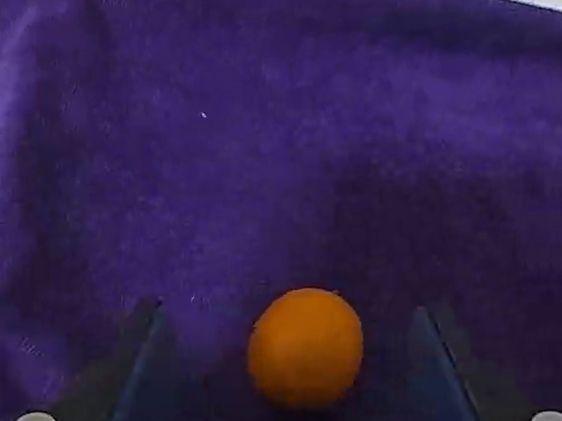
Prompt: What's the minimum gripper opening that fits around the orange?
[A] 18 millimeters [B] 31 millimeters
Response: B

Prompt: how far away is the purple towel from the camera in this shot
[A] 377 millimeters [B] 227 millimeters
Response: B

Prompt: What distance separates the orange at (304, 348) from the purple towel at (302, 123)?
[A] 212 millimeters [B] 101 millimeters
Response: B

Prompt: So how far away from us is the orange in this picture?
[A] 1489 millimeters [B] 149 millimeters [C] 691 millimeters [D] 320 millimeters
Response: B

